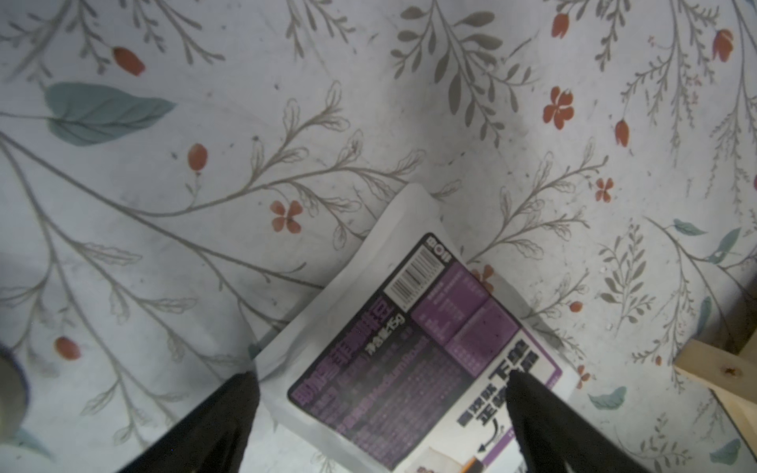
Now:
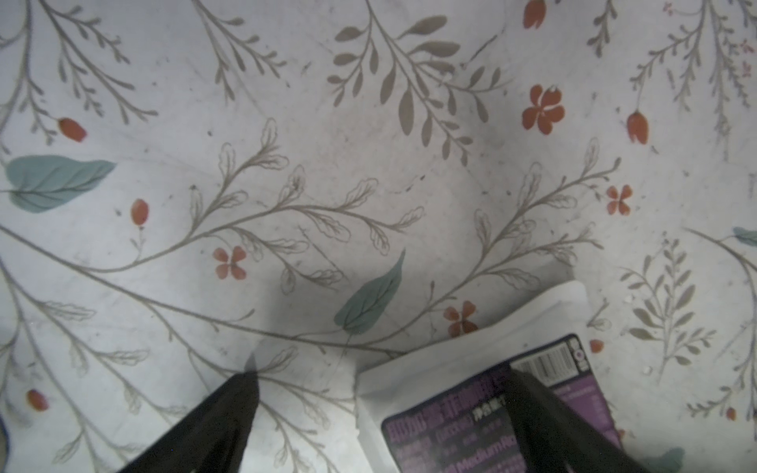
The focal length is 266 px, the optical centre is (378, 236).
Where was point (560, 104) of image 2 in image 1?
[571, 105]
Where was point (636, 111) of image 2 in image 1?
[622, 120]
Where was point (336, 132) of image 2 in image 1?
[394, 103]
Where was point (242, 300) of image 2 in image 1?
[295, 253]
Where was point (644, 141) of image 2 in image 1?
[625, 144]
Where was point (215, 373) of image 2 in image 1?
[263, 322]
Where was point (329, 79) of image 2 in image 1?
[392, 52]
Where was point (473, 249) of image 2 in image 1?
[496, 220]
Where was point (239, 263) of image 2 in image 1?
[295, 217]
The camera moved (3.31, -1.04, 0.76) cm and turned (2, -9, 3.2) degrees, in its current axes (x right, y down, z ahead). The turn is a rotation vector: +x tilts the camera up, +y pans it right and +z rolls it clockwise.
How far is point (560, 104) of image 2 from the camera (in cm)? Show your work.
In image 1: (571, 105)
Lens distortion: small, but non-square pixels can throw off triangulation
Depth ≈ 9.7 cm
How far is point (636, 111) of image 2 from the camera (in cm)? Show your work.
In image 1: (622, 120)
Lens distortion: small, but non-square pixels can throw off triangulation
Depth ≈ 10.0 cm
